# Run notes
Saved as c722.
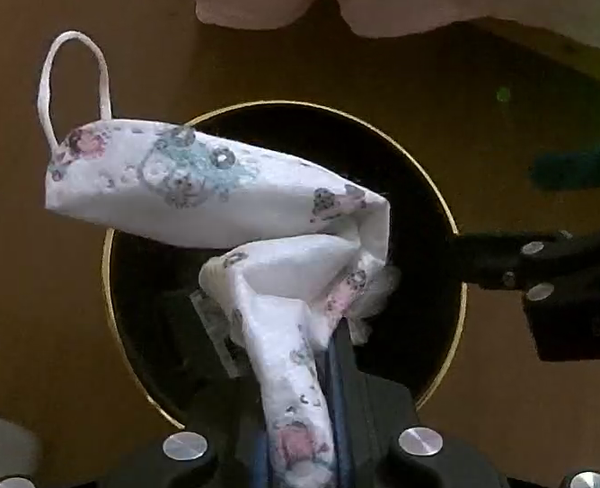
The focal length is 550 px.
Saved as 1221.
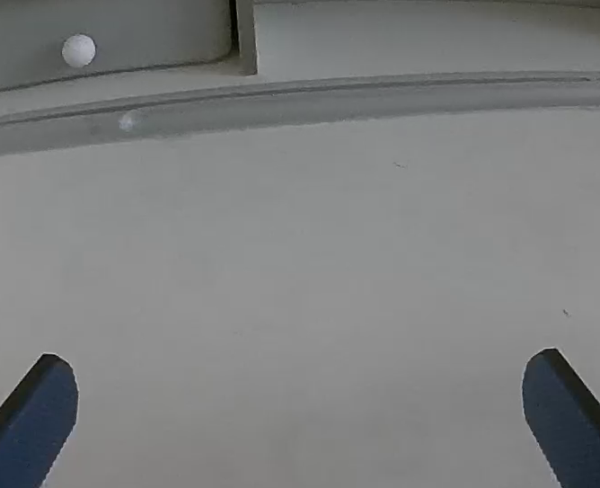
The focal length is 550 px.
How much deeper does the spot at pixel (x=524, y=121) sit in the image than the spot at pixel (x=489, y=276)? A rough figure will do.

around 0.10 m

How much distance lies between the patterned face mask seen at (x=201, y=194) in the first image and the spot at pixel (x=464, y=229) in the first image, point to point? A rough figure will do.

around 0.58 m

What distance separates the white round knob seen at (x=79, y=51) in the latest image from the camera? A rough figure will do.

around 0.36 m

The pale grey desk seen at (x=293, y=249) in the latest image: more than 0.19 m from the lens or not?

yes

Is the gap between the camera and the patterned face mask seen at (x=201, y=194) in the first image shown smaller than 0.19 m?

yes

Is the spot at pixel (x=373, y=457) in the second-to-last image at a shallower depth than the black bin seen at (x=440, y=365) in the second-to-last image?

yes

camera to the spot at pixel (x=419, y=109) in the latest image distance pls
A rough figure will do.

around 0.37 m

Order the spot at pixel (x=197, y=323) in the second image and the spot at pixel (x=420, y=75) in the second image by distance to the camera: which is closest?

the spot at pixel (x=197, y=323) in the second image

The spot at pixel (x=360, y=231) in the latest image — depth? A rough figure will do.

around 0.29 m

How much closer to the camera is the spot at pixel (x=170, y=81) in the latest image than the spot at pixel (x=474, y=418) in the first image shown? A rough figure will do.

0.21 m

